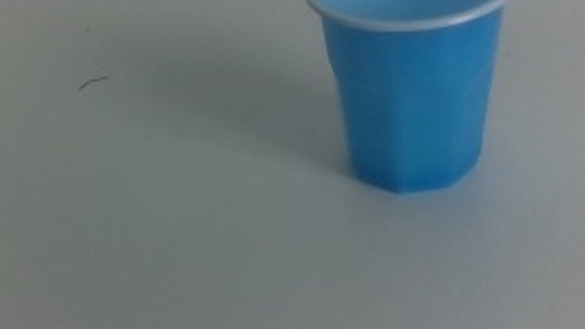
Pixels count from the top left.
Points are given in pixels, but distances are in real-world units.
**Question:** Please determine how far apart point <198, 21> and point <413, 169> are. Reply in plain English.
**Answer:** The distance is about 19.9 centimetres.

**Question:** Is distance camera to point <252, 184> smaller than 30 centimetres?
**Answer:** no

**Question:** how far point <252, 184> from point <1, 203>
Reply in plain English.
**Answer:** About 10.6 centimetres, straight-line.

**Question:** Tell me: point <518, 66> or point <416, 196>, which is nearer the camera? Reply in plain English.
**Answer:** Point <416, 196> sits closer.

